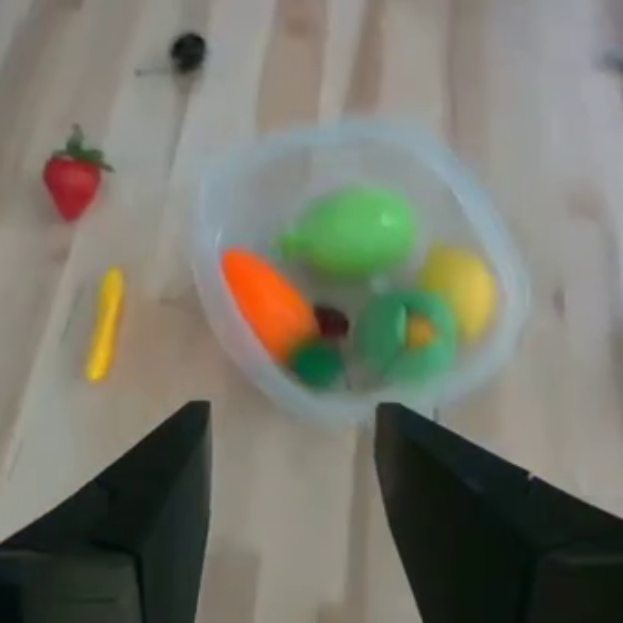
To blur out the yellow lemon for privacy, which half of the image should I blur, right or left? right
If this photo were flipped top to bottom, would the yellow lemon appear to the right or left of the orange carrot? right
